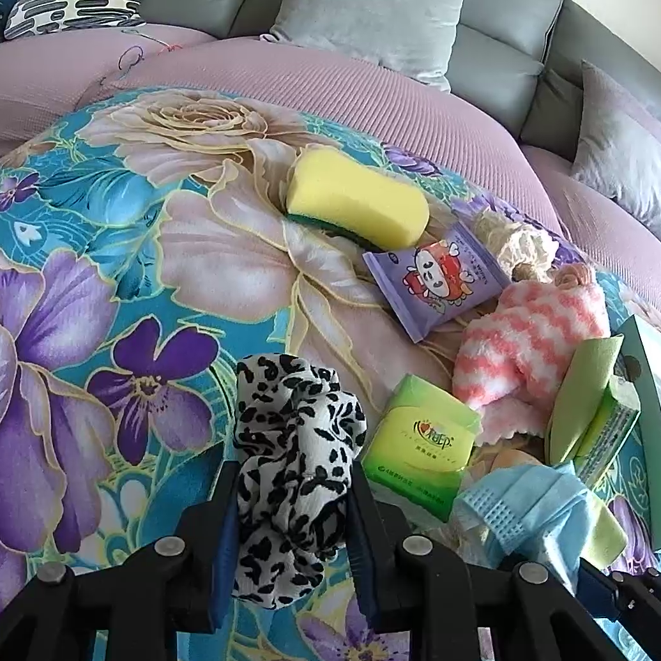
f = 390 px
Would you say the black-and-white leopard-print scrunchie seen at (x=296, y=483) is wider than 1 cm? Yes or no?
Yes.
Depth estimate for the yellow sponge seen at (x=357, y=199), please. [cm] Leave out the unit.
23.4
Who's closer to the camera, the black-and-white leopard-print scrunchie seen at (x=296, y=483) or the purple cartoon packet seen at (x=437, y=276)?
black-and-white leopard-print scrunchie
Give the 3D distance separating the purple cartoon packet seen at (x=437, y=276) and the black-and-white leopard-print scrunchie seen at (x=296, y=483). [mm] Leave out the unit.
182
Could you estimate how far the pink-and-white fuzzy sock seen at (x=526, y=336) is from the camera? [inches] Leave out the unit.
7.2
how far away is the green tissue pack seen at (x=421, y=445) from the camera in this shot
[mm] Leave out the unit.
166
